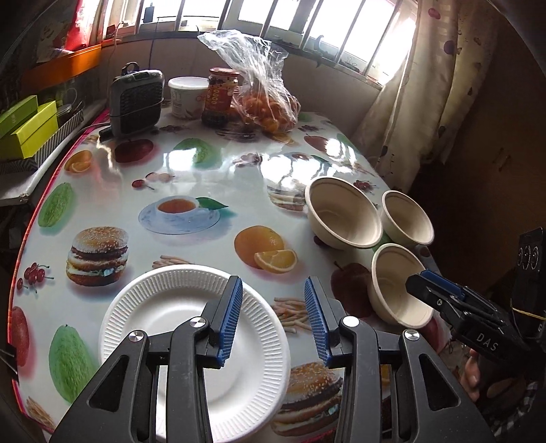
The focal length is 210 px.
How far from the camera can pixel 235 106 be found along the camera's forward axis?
43.6 centimetres

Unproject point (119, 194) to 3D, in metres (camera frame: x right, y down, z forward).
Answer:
(-0.222, -0.051, 0.246)

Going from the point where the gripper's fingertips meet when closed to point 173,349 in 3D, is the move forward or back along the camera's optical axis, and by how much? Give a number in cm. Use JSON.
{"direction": "back", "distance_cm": 7.0}

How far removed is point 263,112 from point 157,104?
0.240 meters

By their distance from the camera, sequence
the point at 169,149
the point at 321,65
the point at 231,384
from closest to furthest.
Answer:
the point at 231,384 < the point at 169,149 < the point at 321,65

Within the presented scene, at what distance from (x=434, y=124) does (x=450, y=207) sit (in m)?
0.499

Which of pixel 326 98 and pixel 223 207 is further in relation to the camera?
pixel 326 98

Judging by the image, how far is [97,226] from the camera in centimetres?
20.6

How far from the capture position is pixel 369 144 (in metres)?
0.747

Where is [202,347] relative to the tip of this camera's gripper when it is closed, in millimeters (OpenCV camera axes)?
(-26, 10, -63)

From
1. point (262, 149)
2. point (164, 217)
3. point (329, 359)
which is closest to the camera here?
point (329, 359)

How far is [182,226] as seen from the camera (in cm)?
24.9

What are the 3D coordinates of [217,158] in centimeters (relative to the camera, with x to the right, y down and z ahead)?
(-9.6, -12.6, 35.2)

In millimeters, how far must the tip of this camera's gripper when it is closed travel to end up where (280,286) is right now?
112

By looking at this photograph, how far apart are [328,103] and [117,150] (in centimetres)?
71.4

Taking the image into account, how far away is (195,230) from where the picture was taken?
25.1 centimetres

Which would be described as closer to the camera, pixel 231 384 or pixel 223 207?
pixel 231 384

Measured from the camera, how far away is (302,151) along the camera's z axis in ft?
1.498

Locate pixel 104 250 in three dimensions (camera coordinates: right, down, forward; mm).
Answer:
(-202, 27, 193)

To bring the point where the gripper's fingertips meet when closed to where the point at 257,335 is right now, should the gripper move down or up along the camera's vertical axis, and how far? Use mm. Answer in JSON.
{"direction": "down", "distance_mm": 67}

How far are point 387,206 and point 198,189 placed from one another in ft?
1.127

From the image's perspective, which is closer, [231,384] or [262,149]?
[231,384]

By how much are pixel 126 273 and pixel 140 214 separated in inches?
3.39

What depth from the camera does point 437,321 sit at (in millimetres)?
257

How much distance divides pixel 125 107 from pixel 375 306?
0.513 meters

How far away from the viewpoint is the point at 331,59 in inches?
21.79

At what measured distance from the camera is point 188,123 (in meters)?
0.410
